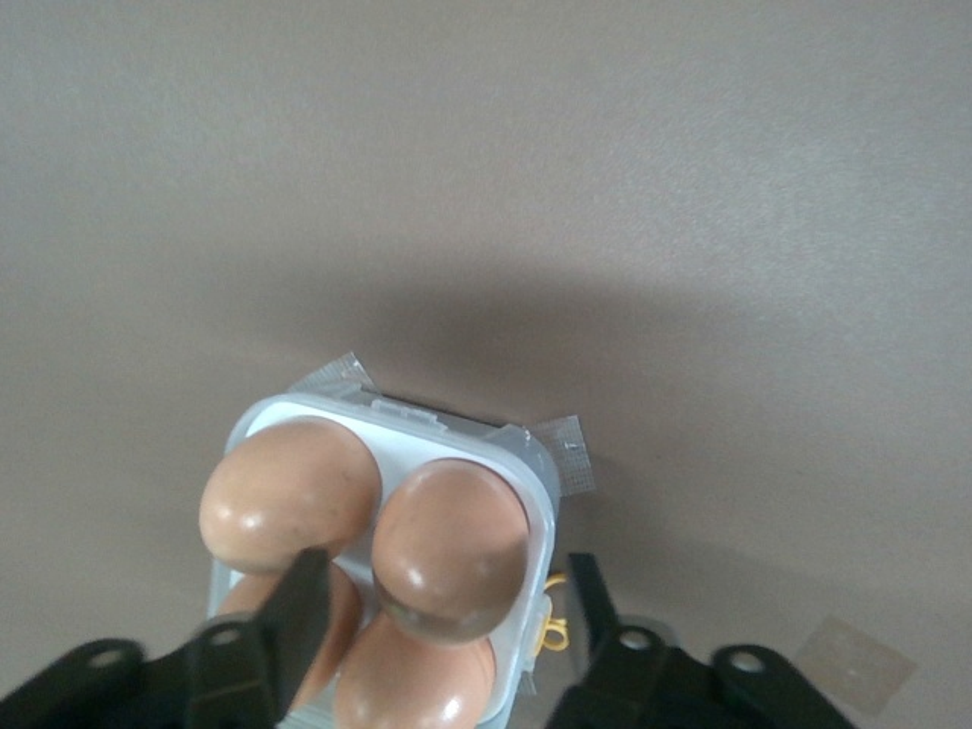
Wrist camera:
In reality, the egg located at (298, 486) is 48 millimetres wide.
